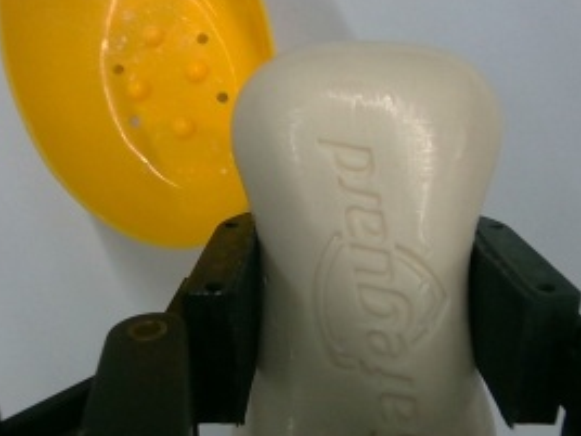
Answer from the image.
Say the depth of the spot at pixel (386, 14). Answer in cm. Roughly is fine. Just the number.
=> 20
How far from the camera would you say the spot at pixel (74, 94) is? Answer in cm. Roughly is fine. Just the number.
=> 16
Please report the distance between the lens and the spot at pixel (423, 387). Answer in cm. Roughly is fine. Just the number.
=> 7
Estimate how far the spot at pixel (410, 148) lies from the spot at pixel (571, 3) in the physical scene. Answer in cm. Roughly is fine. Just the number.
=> 19
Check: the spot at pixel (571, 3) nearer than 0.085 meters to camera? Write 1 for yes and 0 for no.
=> 0
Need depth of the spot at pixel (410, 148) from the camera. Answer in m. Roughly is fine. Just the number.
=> 0.07
